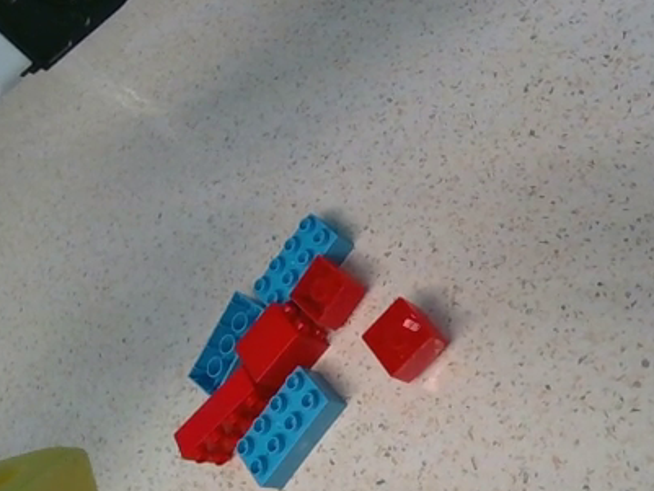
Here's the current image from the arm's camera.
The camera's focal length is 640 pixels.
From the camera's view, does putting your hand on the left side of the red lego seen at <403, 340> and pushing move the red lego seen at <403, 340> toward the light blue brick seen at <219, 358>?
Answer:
no
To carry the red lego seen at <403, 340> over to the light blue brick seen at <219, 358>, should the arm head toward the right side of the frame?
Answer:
no
